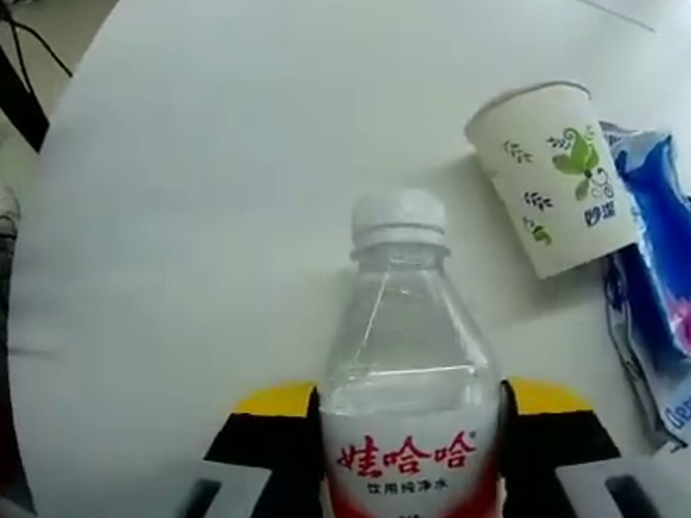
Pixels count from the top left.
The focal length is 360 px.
The estimated depth of pixel (x=305, y=239) from the camera is 0.166 meters.
The estimated depth of pixel (x=337, y=68) from the camera is 0.206 meters.
The estimated depth of pixel (x=576, y=298) from the camera is 0.161 meters.
The estimated depth of pixel (x=129, y=87) from the camera is 0.194 meters.
The estimated depth of pixel (x=309, y=73) from the camera is 0.203 meters.
The estimated depth of pixel (x=138, y=307) from the camera is 0.149 meters.
As the crow flies, pixel (x=337, y=68) to pixel (x=129, y=87) is 0.149 meters.
